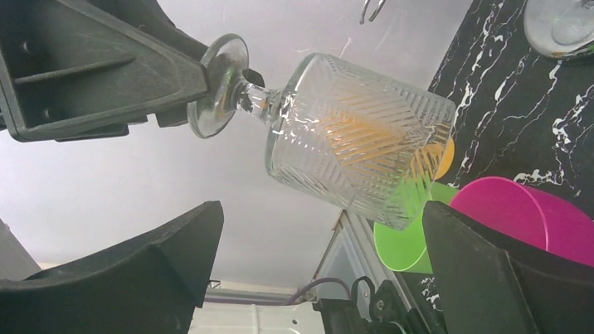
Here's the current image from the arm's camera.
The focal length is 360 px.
Input: In image pixels, stepping by dx = x of the green cup near (400, 245) minus x of the pink cup near (527, 214) moves you which way, right or left?
Output: left
Input: Measuring sideways from the green cup near (400, 245), which edge of the frame, left or right, could a ruler reach in the shortest distance?
Output: right
Input: Would the pink cup near (527, 214) be on the right or left hand side of a person looking over the camera's shoulder?
Output: right
